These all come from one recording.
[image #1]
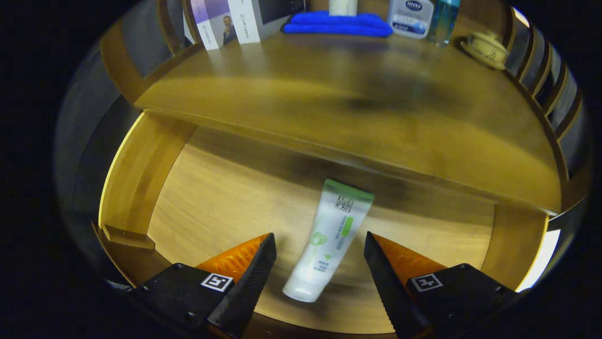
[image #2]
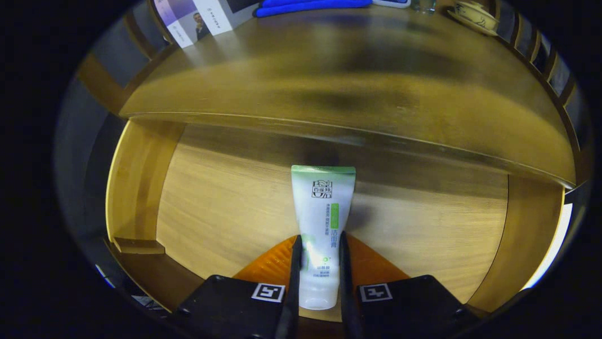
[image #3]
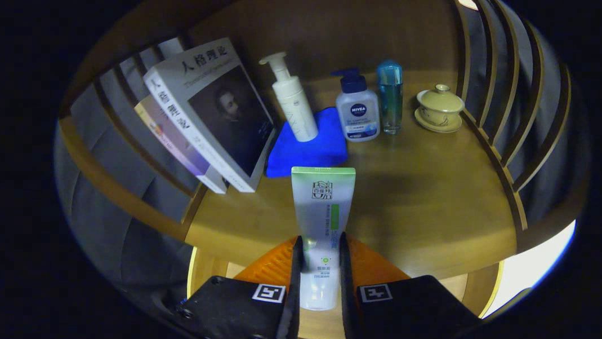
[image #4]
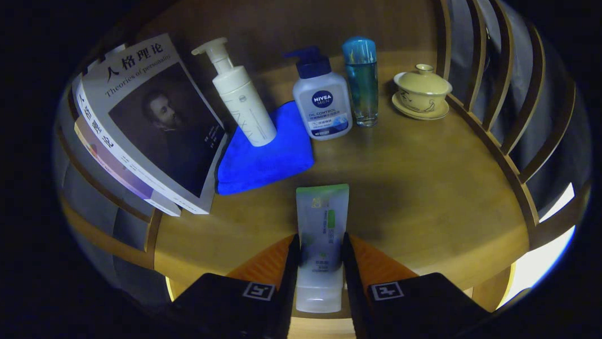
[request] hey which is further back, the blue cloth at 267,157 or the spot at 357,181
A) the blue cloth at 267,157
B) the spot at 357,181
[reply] A
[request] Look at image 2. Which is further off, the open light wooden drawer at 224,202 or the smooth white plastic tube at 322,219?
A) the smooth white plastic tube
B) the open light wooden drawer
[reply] B
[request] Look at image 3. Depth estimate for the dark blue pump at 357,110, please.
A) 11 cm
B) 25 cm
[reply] B
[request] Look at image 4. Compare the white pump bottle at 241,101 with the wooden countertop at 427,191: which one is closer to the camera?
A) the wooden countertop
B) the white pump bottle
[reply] A
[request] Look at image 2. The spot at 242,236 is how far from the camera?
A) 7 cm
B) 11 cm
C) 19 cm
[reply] C
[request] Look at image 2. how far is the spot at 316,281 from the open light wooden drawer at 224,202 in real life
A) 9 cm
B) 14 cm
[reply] B
